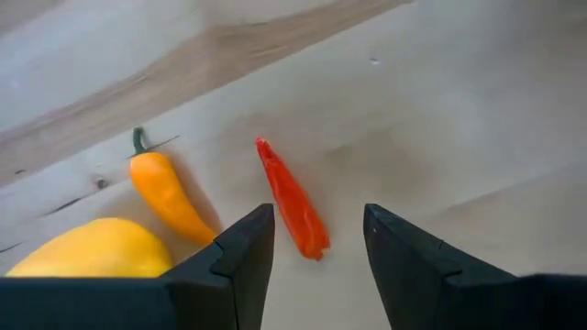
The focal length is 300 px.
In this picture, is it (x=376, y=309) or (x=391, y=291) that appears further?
(x=376, y=309)

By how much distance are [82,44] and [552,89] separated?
20.0cm

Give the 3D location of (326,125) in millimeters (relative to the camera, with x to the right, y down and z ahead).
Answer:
(13, -19, 130)

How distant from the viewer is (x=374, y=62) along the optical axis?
0.123 m

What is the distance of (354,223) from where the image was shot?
5.45 inches

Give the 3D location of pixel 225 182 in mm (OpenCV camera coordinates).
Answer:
(-33, 7, 138)

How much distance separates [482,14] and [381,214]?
0.092 metres

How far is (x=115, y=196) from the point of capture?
14.4cm

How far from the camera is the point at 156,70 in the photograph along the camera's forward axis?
0.129 metres

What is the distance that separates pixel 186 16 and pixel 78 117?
0.069 m

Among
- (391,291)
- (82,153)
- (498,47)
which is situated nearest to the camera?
(391,291)

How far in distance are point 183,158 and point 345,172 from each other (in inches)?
2.92

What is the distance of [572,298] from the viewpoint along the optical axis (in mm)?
36

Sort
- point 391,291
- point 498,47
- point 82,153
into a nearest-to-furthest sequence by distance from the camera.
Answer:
point 391,291 → point 498,47 → point 82,153

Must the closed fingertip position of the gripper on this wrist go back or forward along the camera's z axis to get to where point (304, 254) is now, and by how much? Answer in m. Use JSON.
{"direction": "forward", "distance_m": 0.027}

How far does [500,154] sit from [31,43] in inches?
8.31

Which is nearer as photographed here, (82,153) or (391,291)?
(391,291)

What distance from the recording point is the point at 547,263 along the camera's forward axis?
0.137 meters

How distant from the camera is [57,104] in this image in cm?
13.5

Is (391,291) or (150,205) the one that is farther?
(150,205)

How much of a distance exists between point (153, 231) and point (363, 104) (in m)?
0.116

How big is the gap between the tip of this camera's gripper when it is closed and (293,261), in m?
0.046

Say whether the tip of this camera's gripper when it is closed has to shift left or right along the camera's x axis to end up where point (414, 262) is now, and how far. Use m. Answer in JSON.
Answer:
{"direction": "right", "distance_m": 0.018}

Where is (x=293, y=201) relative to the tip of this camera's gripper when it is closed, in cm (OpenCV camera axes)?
(-1.1, -0.4, 2.2)

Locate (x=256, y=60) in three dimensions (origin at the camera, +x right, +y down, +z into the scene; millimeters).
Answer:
(-17, -46, 125)

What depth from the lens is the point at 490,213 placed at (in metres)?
0.133

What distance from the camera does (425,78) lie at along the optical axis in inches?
4.84
